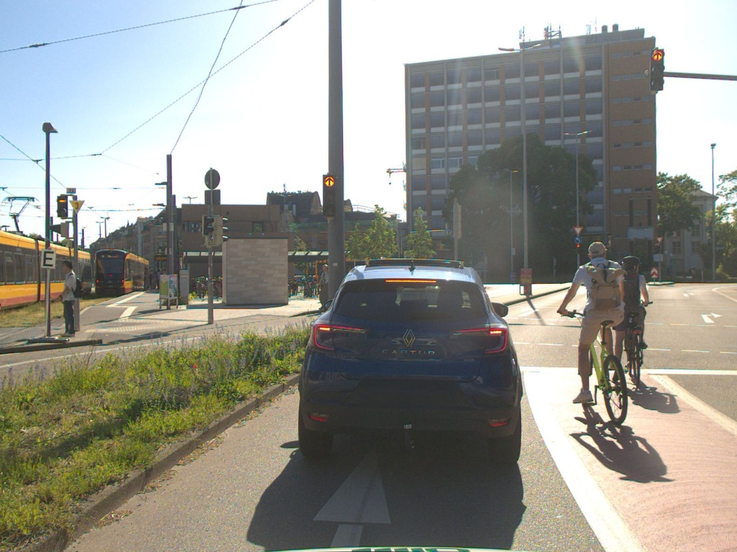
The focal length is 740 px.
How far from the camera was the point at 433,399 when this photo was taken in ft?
18.1

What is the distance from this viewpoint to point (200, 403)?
24.0ft

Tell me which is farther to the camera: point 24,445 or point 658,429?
point 658,429

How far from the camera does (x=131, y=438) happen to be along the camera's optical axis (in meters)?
6.14

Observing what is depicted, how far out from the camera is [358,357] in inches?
220

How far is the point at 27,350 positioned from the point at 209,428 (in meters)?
10.4

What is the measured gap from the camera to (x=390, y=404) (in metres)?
5.51

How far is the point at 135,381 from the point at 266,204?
6391 centimetres

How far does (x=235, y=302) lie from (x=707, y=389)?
82.9ft

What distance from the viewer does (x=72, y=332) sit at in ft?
60.5

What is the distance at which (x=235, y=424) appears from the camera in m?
7.22

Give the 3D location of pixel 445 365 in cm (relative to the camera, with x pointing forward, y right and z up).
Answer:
(553, 57, -63)

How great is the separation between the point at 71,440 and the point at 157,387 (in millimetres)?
1524

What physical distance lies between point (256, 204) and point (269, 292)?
38.3 meters

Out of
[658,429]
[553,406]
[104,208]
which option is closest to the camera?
[658,429]

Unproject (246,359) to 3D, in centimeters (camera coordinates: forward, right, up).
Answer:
(984, -161, -105)

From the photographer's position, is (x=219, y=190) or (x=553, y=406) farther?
(x=219, y=190)

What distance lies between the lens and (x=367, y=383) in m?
5.59

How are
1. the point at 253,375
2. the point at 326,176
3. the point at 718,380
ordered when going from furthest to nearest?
the point at 326,176 > the point at 718,380 > the point at 253,375

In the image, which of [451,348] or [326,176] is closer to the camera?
[451,348]

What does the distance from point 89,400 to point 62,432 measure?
1.22 metres

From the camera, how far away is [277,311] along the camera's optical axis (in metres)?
27.3

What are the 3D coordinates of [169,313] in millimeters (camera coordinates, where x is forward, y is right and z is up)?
(26399, -7052, -1254)
